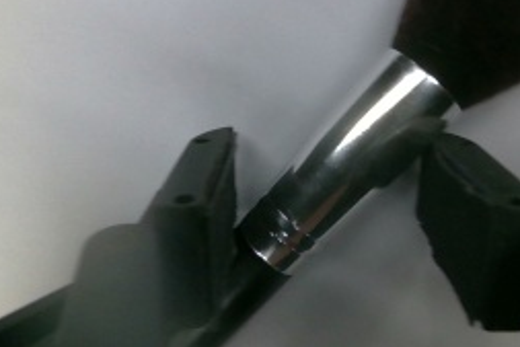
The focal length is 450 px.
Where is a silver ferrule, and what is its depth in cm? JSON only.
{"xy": [323, 183], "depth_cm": 9.2}
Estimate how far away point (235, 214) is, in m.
0.09
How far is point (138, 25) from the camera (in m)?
0.11
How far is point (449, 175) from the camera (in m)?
0.07
